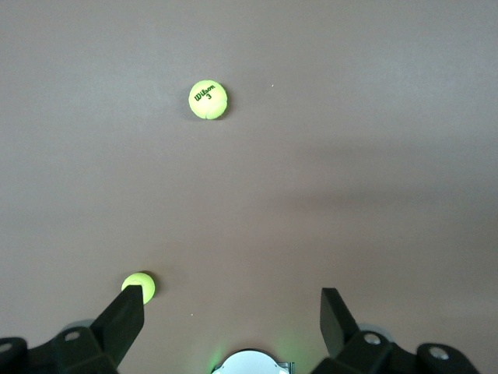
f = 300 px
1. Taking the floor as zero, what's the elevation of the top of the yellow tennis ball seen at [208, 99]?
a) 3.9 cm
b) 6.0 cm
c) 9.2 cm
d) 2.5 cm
b
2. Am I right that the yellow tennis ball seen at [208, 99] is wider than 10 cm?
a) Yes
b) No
b
